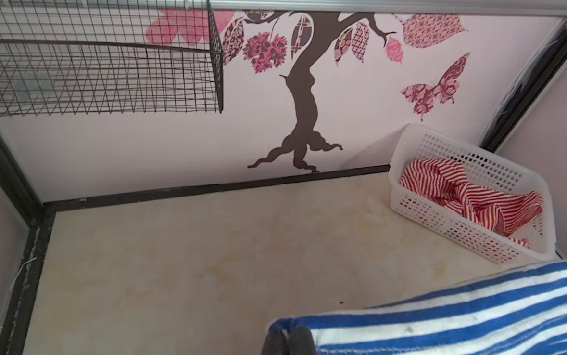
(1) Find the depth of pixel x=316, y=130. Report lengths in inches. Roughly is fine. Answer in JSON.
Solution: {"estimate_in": 31}
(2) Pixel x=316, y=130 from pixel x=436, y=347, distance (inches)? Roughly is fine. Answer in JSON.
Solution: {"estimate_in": 27}
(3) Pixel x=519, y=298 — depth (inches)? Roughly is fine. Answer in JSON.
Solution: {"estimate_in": 5}
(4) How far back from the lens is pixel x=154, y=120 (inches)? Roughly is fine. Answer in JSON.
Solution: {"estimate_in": 25}
